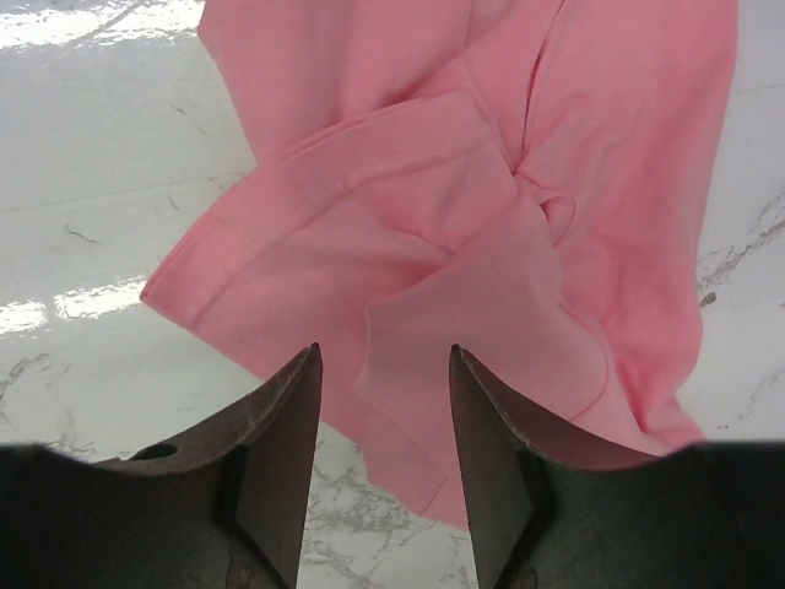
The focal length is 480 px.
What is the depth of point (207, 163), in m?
0.19
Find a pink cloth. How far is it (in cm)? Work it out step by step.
Pixel: (481, 178)
Opposite edges: (194, 226), (694, 272)
Size in pixels = √((694 − 194)² + (272 − 226)²) = 502 px
Actual size ≈ 24.1 cm
Depth = focal length × actual size / size in pixels = 480 × 24.1 / 502 = 23.0 cm
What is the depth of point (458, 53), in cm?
20.4
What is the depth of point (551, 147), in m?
0.23
